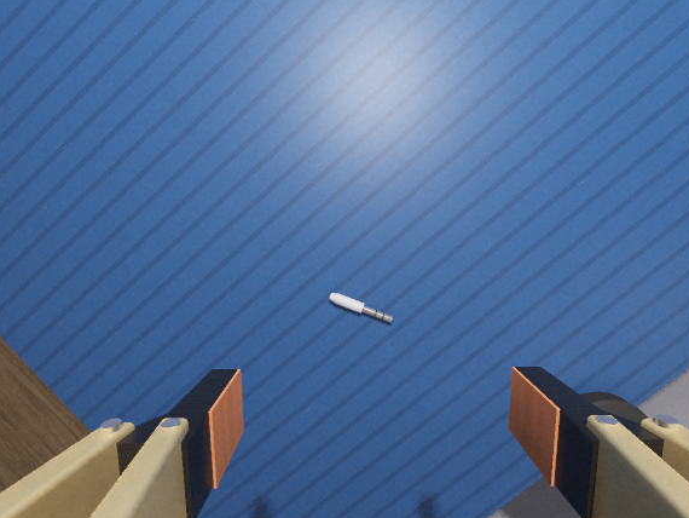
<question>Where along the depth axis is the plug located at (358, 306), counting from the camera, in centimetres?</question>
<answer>About 34.5 centimetres</answer>
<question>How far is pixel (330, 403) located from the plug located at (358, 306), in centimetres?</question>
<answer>About 10.3 centimetres</answer>
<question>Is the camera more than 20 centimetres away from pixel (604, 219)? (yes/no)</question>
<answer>Yes</answer>
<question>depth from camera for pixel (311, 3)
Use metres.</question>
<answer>About 0.335 metres</answer>
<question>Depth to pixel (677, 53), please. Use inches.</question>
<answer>About 12.9 inches</answer>
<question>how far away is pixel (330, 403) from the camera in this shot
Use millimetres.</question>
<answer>About 363 millimetres</answer>
